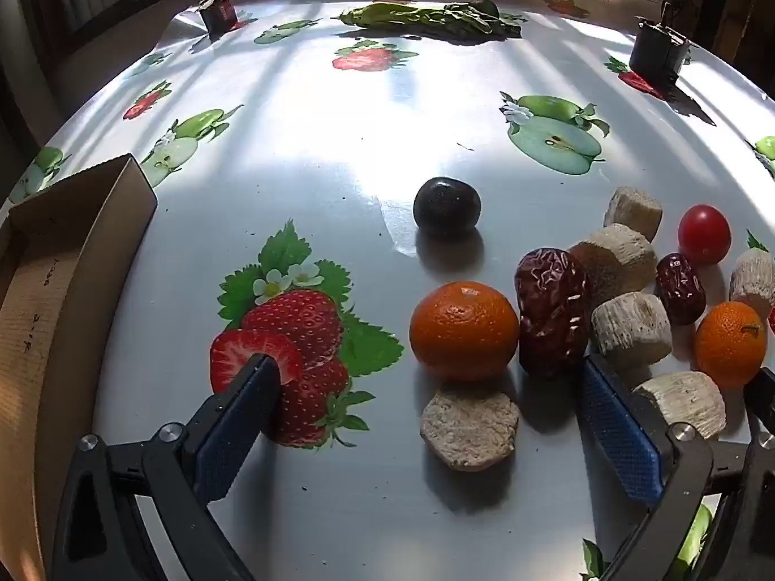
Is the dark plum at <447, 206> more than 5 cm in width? no
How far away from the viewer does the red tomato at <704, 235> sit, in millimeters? 122 mm
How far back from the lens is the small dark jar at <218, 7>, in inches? 14.7 in
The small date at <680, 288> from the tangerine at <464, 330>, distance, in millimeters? 92 mm
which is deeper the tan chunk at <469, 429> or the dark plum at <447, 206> the dark plum
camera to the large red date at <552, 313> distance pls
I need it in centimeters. 9.9 cm
